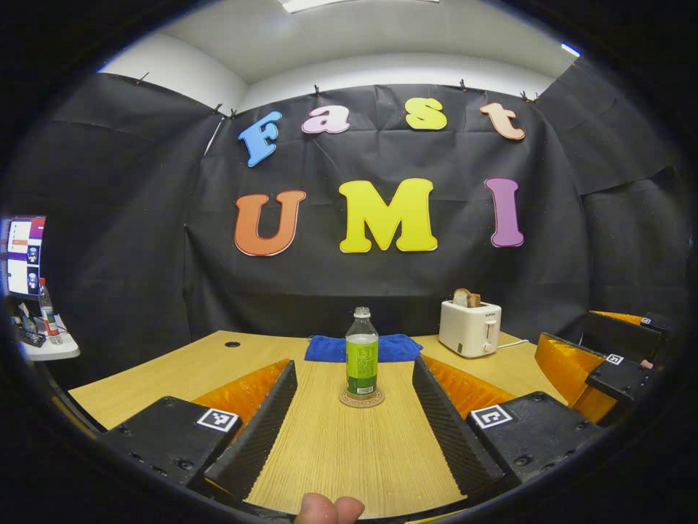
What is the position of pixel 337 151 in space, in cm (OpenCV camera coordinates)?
(-4.7, -51.6, 85.5)

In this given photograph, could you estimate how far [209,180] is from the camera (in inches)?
34.74

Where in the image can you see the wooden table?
[337, 459]

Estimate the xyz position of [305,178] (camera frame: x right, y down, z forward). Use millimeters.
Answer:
(-175, -376, 860)

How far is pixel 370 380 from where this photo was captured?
14.51 inches

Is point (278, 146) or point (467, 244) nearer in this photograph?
point (467, 244)

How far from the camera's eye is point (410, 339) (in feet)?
2.25

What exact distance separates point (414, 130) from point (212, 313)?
1199 mm

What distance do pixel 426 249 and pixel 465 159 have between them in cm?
47.8

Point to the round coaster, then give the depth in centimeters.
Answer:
[361,399], 36.3 centimeters

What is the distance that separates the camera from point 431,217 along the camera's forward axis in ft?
2.52

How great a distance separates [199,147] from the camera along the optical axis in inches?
33.88

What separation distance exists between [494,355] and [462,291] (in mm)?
239

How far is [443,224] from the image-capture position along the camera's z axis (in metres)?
0.76

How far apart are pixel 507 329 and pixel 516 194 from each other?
0.60 meters

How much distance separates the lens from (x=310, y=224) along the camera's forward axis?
0.82 meters

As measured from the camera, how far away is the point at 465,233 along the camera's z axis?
2.456 ft

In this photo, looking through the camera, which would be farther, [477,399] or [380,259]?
[380,259]
